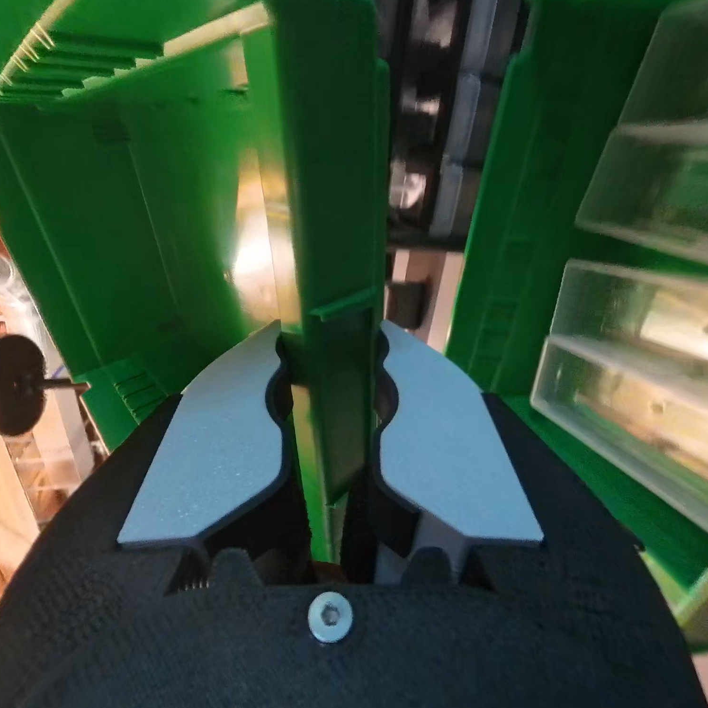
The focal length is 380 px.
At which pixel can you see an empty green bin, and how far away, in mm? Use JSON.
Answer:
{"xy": [174, 175], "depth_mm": 249}

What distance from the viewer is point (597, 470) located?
0.272 m

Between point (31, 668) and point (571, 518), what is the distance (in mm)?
81

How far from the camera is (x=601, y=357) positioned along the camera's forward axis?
26.1cm

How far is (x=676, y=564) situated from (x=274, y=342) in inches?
9.61

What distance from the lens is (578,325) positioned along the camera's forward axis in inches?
11.49

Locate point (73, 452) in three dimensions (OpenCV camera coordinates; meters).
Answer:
(-2.613, 0.912, 3.386)

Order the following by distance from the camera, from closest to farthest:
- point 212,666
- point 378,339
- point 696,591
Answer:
point 212,666 < point 378,339 < point 696,591

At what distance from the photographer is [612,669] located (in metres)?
0.049

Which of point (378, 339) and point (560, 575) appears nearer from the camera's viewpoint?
point (560, 575)

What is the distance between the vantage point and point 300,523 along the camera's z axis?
0.137 metres

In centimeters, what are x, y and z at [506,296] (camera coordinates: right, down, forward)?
(12.0, -4.5, 31.1)

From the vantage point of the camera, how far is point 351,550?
14.8 cm

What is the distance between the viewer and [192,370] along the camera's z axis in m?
0.273

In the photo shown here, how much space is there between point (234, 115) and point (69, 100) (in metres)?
0.152

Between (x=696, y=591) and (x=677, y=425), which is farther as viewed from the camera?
(x=677, y=425)

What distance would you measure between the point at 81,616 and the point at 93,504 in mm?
19

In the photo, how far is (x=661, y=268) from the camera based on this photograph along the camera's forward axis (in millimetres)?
262
